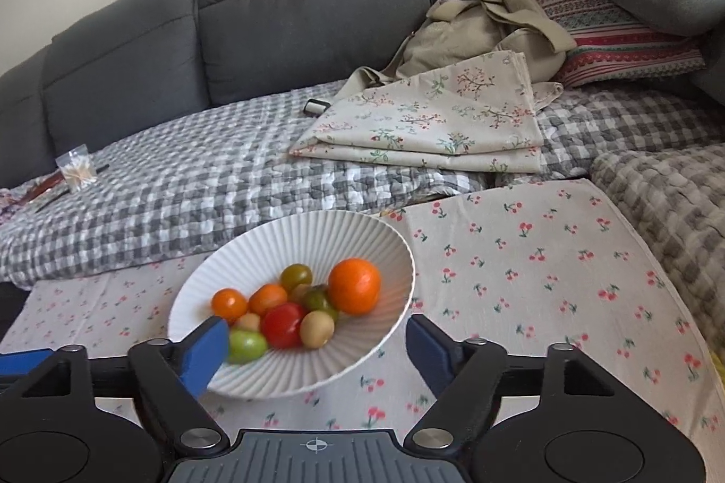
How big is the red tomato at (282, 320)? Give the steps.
Physical span ≈ 3.8 cm
Edges: (278, 349), (286, 302)
Apparent span = √((286 − 278)² + (349 − 302)²) = 48 px
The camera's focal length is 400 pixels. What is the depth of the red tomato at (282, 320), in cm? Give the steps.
Depth = focal length × physical span ÷ apparent span = 400 × 3.8 ÷ 48 = 31.7 cm
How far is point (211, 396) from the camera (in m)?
0.298
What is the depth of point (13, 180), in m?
1.042
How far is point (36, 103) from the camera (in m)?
1.006
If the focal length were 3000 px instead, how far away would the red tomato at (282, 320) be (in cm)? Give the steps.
Depth = focal length × physical span ÷ apparent span = 3000 × 3.8 ÷ 48 = 237.5 cm
